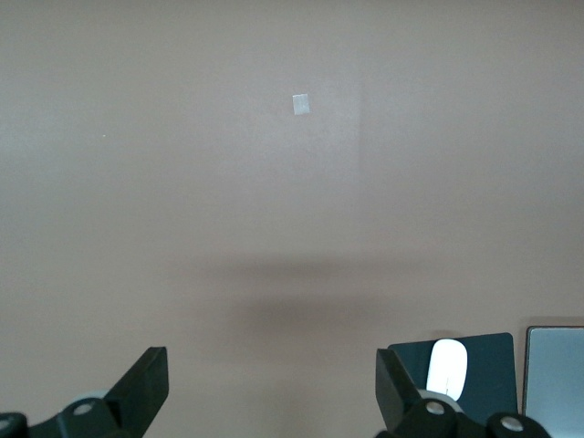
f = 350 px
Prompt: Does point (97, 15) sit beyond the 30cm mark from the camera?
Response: Yep.

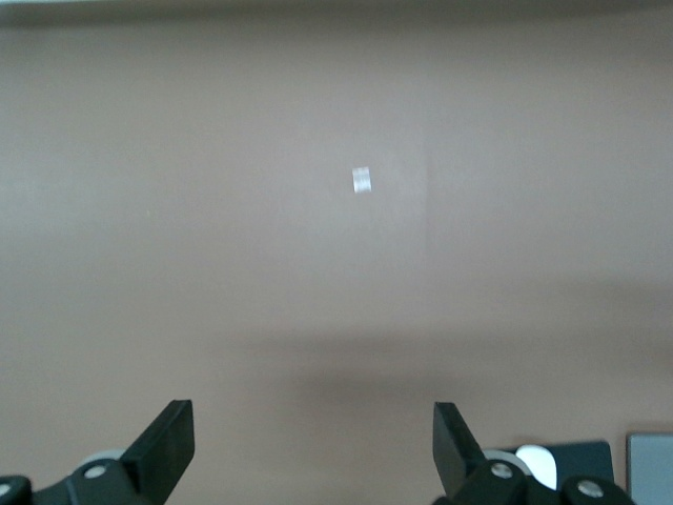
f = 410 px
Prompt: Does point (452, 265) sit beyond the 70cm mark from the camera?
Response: Nope.

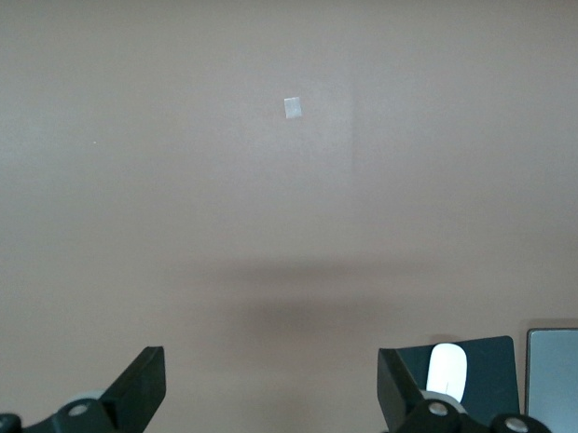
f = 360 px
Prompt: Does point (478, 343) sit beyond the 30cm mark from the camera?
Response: Yep.

